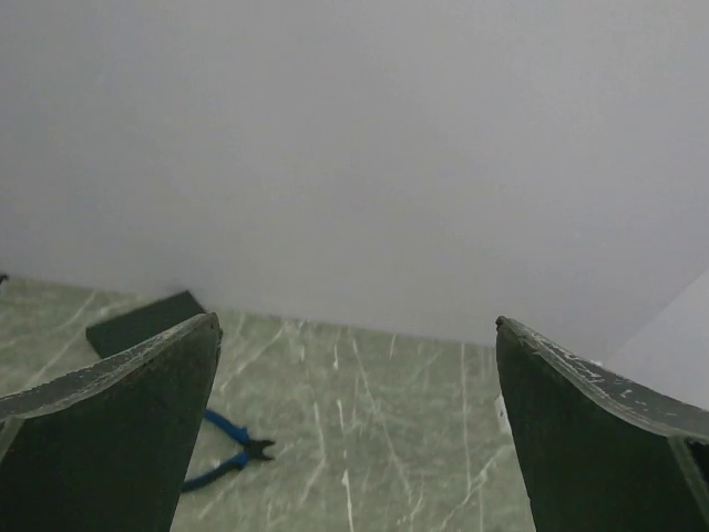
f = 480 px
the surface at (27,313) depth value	68.9cm
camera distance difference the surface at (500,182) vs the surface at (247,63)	14.4cm
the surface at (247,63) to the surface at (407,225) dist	32.7cm
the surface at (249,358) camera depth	76.0cm
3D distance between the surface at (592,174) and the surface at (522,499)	51.9cm
